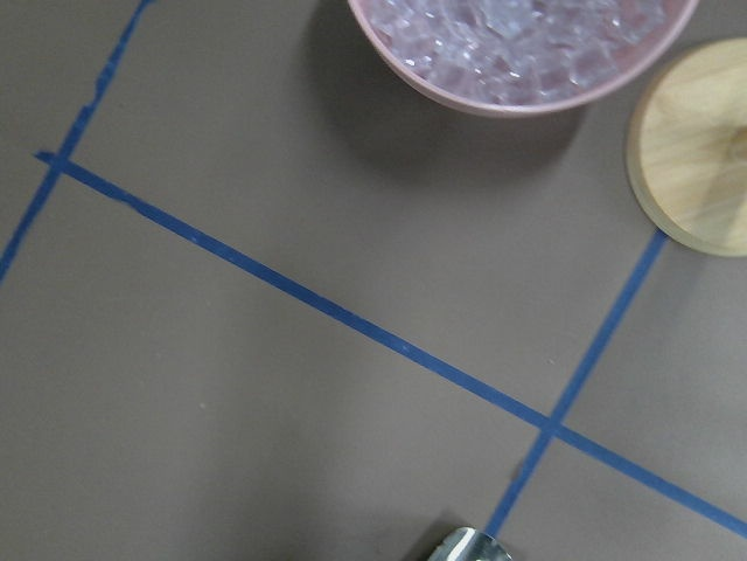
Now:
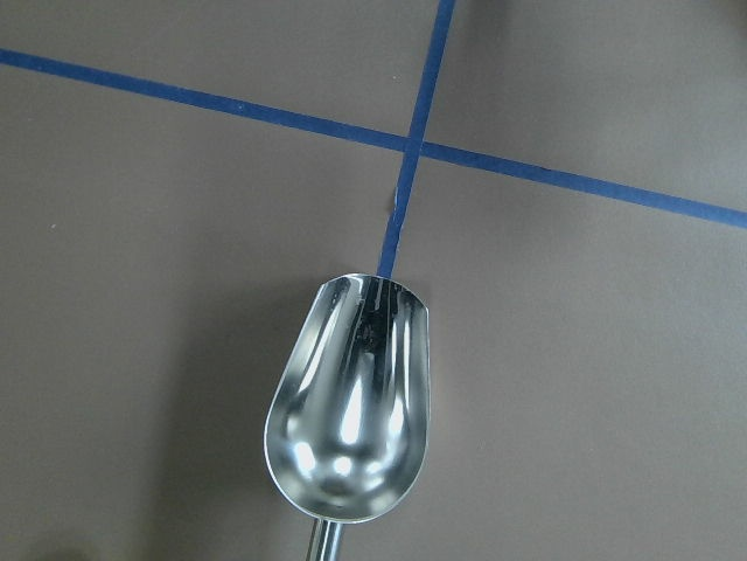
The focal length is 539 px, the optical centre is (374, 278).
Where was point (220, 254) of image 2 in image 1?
[349, 471]
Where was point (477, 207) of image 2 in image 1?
[592, 497]
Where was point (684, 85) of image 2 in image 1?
out of view
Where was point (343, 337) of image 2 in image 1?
out of view
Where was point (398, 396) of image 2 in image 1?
out of view
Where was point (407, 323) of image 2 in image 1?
out of view
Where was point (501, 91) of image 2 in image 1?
[643, 400]
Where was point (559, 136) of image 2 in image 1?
[684, 455]
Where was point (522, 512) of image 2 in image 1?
out of view
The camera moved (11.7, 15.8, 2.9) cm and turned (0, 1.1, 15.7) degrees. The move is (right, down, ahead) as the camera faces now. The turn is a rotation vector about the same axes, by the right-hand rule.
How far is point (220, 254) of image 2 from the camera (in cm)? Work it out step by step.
Match in image 1: (349, 471)
Lens distortion: small
Without the rotation = (349, 471) rotated by (0, -1.1, -15.7) degrees = (392, 472)
Shift in y = 472 - 254 = 218 px
Pixels from centre = 472 - 278 = 194 px
Depth = (focal length × move down - pixels from centre × move ahead) / shift = (539 × 15.8 - 194 × 2.9) / 218 = (8516.2 - 562.6) / 218 = 7953.6 / 218 = 36.5 cm
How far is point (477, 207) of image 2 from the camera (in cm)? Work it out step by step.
Match in image 1: (592, 497)
Lens distortion: small
Without the rotation = (592, 497) rotated by (0, -1.1, -15.7) degrees = (631, 430)
Shift in y = 430 - 207 = 223 px
Pixels from centre = 430 - 278 = 152 px
Depth = (focal length × move down - pixels from centre × move ahead) / shift = (539 × 15.8 - 152 × 2.9) / 223 = (8516.2 - 440.8) / 223 = 8075.4 / 223 = 36.2 cm
